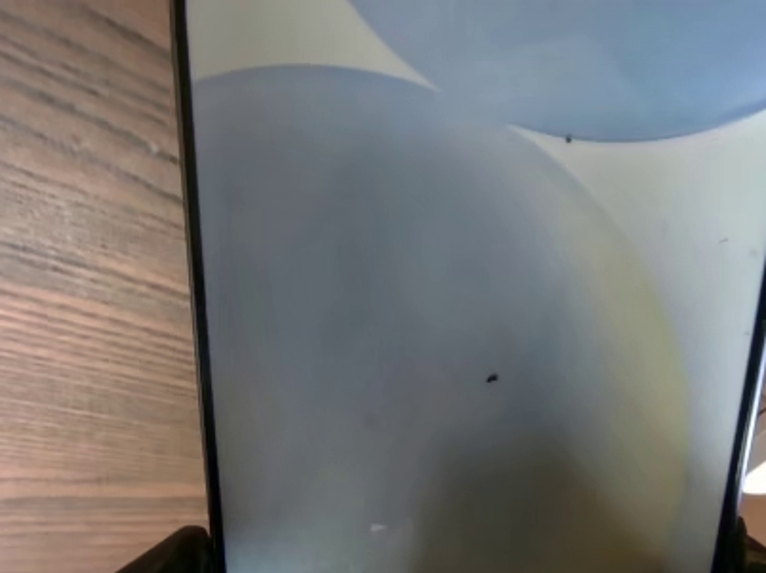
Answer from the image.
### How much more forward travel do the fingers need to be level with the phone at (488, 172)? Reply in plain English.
Ignoring sideways offset, the phone at (488, 172) is ahead of the fingertips along the gripper's axis by 5 millimetres.

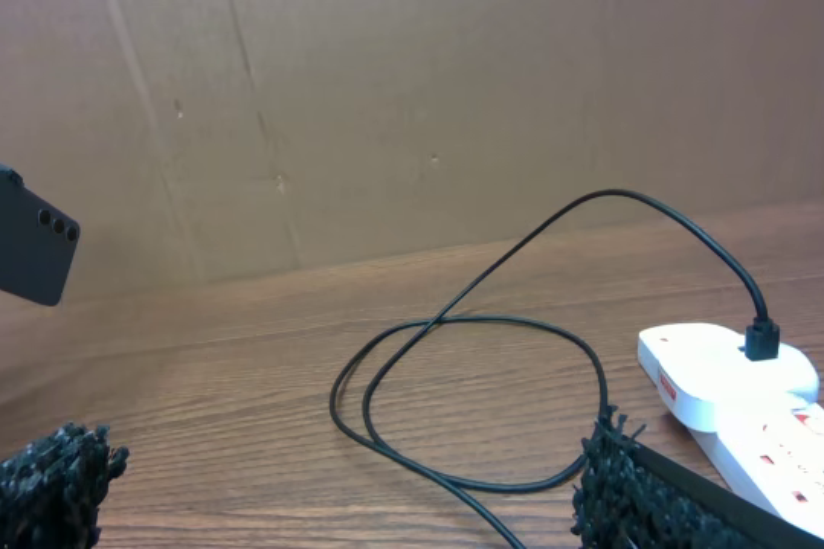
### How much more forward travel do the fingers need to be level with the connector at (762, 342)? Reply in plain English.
Ignoring sideways offset, the connector at (762, 342) is ahead of the fingertips along the gripper's axis by 156 millimetres.

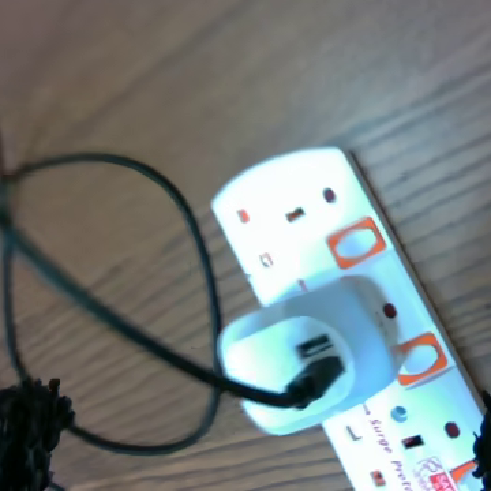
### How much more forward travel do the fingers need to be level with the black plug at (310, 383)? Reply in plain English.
Ignoring sideways offset, the black plug at (310, 383) is ahead of the fingertips along the gripper's axis by 40 millimetres.

